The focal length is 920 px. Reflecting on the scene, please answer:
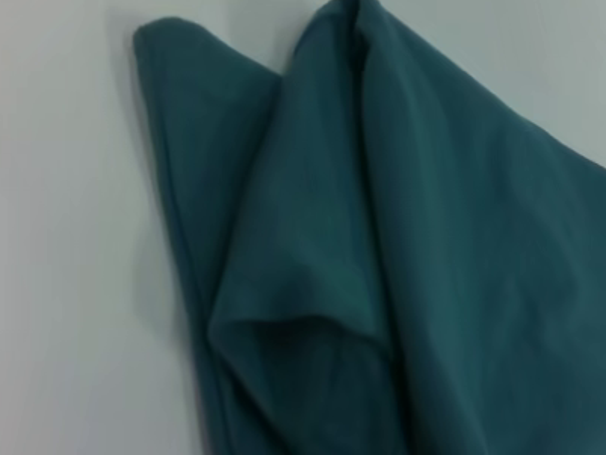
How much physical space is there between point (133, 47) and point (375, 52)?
0.087 meters

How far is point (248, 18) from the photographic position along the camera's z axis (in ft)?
1.111

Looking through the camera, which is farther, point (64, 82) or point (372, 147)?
point (372, 147)

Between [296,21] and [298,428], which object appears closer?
[298,428]

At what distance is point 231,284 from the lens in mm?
248

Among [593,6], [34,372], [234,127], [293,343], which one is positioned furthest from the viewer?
[593,6]

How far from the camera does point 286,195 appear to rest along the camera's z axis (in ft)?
0.903

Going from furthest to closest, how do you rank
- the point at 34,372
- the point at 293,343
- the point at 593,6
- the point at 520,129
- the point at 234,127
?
the point at 593,6, the point at 520,129, the point at 234,127, the point at 293,343, the point at 34,372

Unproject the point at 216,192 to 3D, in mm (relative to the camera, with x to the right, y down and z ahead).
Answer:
(-26, -10, 274)

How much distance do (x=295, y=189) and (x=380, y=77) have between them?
6.4 centimetres

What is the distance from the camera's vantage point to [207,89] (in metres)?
0.296

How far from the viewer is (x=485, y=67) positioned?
46.1 centimetres

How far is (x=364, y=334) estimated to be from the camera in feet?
0.828

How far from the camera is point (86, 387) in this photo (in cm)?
21.6

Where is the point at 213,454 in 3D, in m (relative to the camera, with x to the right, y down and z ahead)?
(-0.023, 0.057, 0.232)

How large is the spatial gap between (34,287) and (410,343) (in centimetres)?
10.5

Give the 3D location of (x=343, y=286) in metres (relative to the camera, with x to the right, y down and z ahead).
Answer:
(0.012, 0.017, 0.260)

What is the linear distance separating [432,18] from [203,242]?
23.4cm

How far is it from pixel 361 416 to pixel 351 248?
0.173ft

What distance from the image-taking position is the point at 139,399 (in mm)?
225

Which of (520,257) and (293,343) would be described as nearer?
(293,343)

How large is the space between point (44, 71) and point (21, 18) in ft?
0.058

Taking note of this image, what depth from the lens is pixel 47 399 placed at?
208 millimetres
